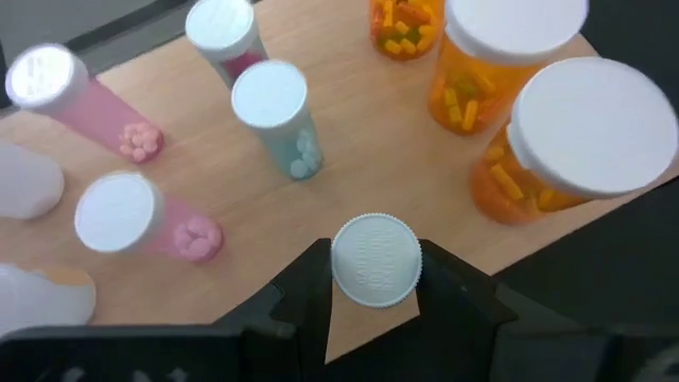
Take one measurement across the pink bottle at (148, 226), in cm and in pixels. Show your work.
True size ~ 2.4 cm
Edge pixels: (146, 252), (152, 183)
Size in the image = sqrt((152 - 146)**2 + (252 - 183)**2) = 69 px
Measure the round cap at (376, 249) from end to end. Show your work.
True size ~ 2.4 cm
Edge pixels: (376, 213), (376, 307)
Size in the image = 307 - 213 = 94 px
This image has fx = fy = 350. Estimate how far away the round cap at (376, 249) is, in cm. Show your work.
Distance = focal length * true size / size in the image = 350 * 2.4 / 94 = 8.9 cm
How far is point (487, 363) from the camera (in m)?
0.062
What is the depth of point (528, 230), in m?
0.156
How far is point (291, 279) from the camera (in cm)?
7.6
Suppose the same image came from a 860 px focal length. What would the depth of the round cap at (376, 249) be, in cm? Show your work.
Distance = focal length * true size / size in the image = 860 * 2.4 / 94 = 22.0 cm
